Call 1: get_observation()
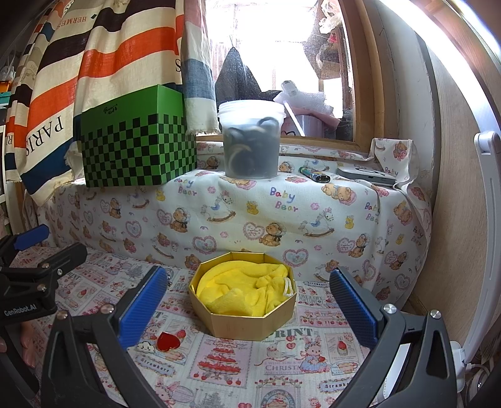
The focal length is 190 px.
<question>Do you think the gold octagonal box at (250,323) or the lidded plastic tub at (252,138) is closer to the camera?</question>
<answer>gold octagonal box</answer>
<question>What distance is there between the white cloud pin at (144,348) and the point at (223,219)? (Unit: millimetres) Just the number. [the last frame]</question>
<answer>188</answer>
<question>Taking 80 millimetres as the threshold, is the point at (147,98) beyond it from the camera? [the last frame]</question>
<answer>yes</answer>
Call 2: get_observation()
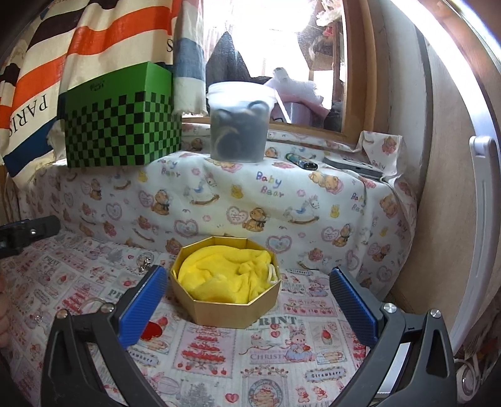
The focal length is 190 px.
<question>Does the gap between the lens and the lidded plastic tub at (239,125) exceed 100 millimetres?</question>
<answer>yes</answer>
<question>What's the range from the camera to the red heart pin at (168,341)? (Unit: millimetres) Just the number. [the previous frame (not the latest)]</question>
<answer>154</answer>
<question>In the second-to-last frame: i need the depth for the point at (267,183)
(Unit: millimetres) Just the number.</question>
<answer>232</answer>
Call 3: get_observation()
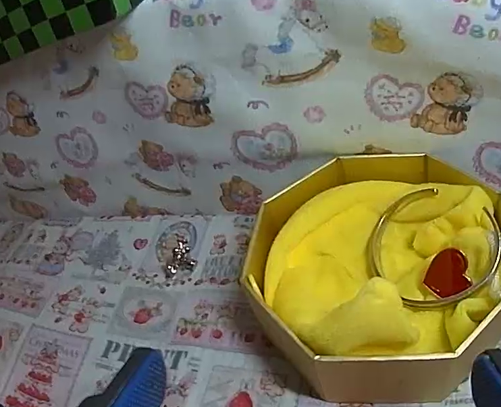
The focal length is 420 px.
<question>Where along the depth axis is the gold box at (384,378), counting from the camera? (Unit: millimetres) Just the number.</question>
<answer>132</answer>
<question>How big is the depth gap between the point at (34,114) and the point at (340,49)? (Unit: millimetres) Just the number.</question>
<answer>71</answer>
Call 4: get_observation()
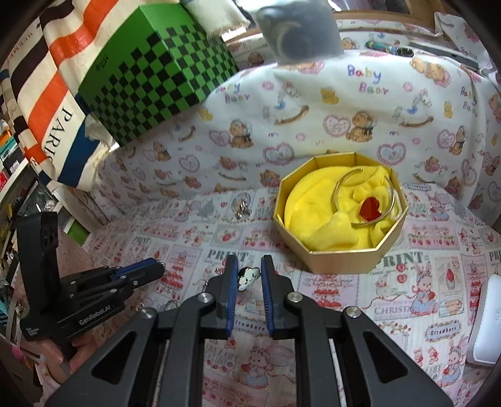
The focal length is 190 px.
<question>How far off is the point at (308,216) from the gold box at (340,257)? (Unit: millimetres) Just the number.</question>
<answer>55</answer>
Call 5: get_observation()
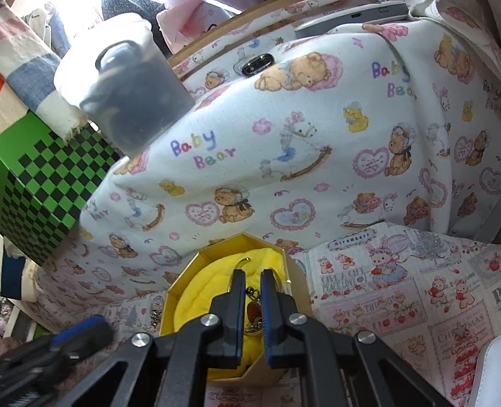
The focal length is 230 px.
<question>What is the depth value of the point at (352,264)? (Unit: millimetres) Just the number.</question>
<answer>157</answer>
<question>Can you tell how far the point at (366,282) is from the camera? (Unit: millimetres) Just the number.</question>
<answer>140</answer>
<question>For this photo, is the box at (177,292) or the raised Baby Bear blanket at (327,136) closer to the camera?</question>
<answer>raised Baby Bear blanket</answer>
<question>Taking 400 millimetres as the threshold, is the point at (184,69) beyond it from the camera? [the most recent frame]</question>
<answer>no</answer>
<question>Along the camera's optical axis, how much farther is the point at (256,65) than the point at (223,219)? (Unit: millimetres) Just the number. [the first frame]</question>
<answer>362</answer>
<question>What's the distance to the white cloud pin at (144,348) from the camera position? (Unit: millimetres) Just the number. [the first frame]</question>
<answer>138</answer>
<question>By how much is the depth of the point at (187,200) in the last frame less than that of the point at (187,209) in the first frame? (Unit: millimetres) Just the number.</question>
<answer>89</answer>
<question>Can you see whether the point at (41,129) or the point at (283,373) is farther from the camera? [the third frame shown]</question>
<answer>point at (41,129)</answer>
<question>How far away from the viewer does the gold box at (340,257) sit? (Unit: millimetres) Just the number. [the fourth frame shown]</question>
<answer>123</answer>
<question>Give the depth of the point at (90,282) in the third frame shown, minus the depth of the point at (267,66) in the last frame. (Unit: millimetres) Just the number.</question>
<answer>135</answer>
